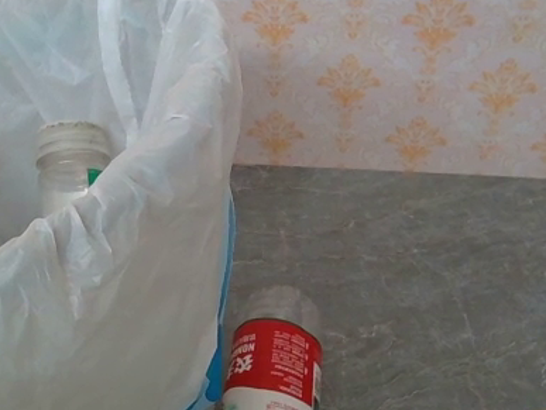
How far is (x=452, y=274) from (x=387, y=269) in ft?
0.180

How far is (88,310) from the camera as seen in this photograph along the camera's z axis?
119 millimetres

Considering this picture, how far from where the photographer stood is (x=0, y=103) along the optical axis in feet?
1.024

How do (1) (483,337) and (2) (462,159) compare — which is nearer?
(1) (483,337)

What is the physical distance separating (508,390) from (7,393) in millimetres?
373

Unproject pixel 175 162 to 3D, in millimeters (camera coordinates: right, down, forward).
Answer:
(-25, -11, 139)

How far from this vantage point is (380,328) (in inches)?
17.28

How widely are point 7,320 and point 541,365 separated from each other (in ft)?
1.338

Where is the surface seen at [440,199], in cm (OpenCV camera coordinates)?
(16.6, -0.5, 56.1)

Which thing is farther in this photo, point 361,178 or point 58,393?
point 361,178

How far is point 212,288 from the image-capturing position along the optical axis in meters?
0.176

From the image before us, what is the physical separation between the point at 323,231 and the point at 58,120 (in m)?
0.284

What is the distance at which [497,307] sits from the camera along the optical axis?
0.454 metres

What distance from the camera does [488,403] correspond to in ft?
1.277

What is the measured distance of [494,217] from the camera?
1.764 feet

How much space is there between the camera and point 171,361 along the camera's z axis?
16.2 centimetres

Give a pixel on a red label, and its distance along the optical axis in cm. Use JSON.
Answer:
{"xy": [265, 398], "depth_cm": 32.2}
